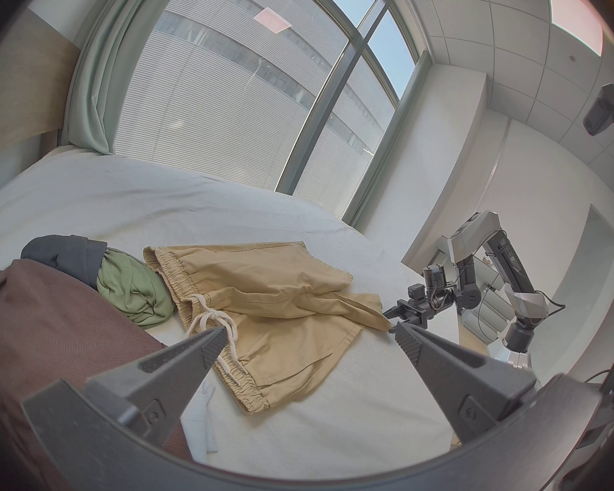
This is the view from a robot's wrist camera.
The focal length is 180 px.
Q1. Estimate the camera's range to the surface at column 459, row 199.
1. 106.4 cm
2. 645.4 cm
3. 194.1 cm
4. 353.9 cm
A1. 3. 194.1 cm

Q2. Okay, how far behind the surface at column 159, row 302 does the surface at column 335, row 254 sit?
1. 52.9 cm
2. 93.1 cm
A2. 1. 52.9 cm

Q3. Length of the straight line joining the surface at column 315, row 160 and the surface at column 407, row 271?
1. 121.0 cm
2. 189.2 cm
3. 49.5 cm
4. 77.4 cm
A3. 1. 121.0 cm

Q4. The surface at column 315, row 160 is how far from the camera?
1. 155.9 cm
2. 40.1 cm
3. 99.2 cm
4. 63.1 cm
A4. 1. 155.9 cm

Q5. Camera-to-surface at column 407, row 271 range?
1. 101.7 cm
2. 69.2 cm
A5. 1. 101.7 cm

Q6. I'm trying to tell which is farther from the camera, the surface at column 409, row 340 or the surface at column 418, row 124.
1. the surface at column 409, row 340
2. the surface at column 418, row 124
A6. 2. the surface at column 418, row 124

Q7. Determine the distance from the surface at column 418, row 124 to the surface at column 159, row 302.
1. 572.8 cm
2. 263.6 cm
A7. 2. 263.6 cm

